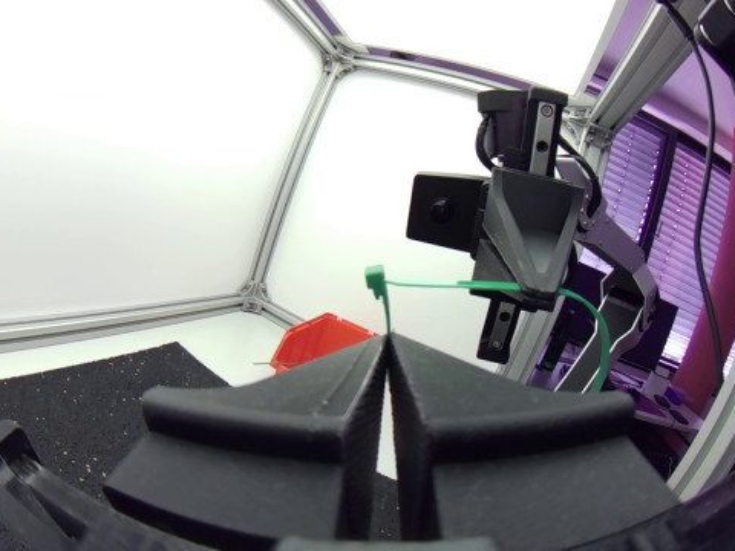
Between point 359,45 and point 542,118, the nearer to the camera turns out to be point 542,118.
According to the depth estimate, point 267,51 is 65.0 cm from the camera.
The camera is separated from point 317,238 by 92.7 cm.
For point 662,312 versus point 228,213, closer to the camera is point 228,213.
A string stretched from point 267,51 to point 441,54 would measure 41.1 cm.
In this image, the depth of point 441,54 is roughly 68.7 cm.
